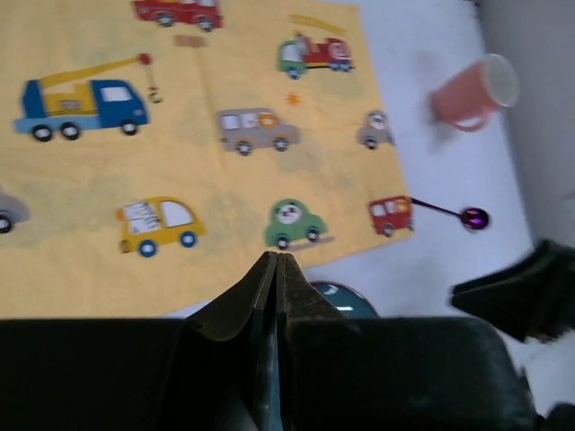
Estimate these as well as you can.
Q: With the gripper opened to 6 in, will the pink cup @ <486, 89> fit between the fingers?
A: yes
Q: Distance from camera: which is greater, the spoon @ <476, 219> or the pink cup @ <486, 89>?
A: Probably the spoon.
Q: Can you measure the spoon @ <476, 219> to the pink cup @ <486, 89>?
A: About 21.1 cm apart.
